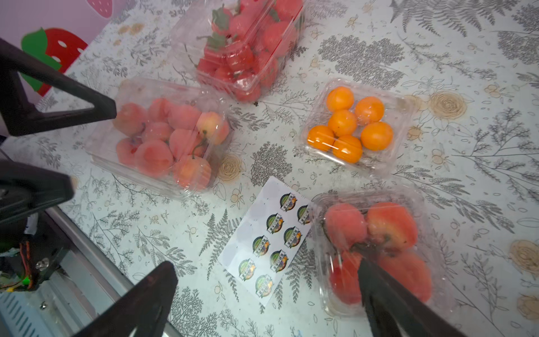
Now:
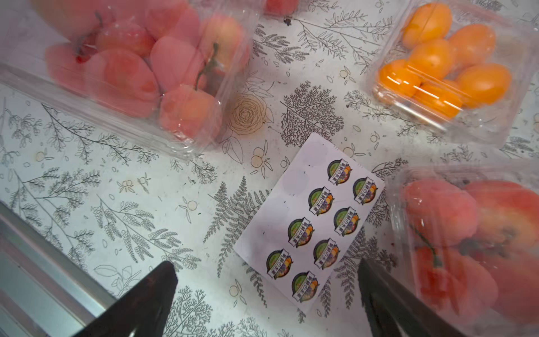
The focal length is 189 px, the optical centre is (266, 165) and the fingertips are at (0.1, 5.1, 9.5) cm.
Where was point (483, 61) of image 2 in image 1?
[374, 121]
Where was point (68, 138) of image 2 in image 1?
[123, 190]
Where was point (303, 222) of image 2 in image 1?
[263, 239]
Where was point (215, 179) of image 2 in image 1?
[208, 212]
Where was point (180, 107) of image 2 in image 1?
[182, 170]
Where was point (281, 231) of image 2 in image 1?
[248, 246]
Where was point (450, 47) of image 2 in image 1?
[351, 114]
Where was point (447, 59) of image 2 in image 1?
[349, 122]
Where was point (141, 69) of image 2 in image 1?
[163, 150]
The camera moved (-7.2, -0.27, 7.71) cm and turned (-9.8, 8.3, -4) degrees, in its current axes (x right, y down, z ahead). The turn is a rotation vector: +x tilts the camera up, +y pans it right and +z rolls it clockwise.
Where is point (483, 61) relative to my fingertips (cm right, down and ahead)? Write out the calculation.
Same point in image 1: (374, 121)
Lens distortion: small
Without the rotation = (374, 121) rotated by (9.8, -8.3, 4) degrees = (348, 96)
Parallax in x = 348 - 483 = -135 px
Pixels from centre = 348 - 266 = 82 px
Depth = (focal length * move right - pixels from centre * move ahead) / parallax = (189 * (-7.2) - 82 * 7.71) / (-135) = (-1360.8 - 632.22) / (-135) = -1993.02 / (-135) = 14.8 cm
Right of the camera ~ 17.1 cm
Down from the camera ~ -7.6 cm
From the fingertips = (right, down, depth) - fingertips = (17.1, -7.6, 14.8) - (0.1, 5.1, 9.5) = (17.0, -12.7, 5.3) cm
Between the fingers? no
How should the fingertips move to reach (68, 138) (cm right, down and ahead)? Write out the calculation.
Same point in image 1: (123, 190)
Lens distortion: small
Without the rotation = (123, 190) rotated by (9.8, -8.3, 4) degrees = (75, 146)
Parallax in y = 146 - 138 = 8 px, too small to triangulate
Estimated depth ~ 18.4 cm
Right of the camera ~ -19.4 cm
Down from the camera ~ -2.4 cm
From the fingertips = (right, down, depth) - fingertips = (-19.4, -2.4, 18.4) - (0.1, 5.1, 9.5) = (-19.5, -7.5, 8.9) cm
Between the fingers? no
